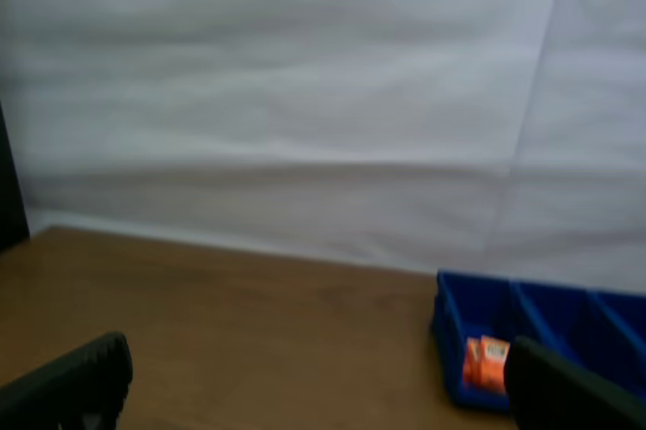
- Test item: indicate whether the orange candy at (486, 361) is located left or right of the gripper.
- Right.
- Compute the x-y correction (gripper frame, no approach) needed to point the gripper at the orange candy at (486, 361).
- Right: 17.9 cm and down: 25.9 cm.
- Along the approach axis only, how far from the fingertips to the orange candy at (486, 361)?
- ~24.9 cm.
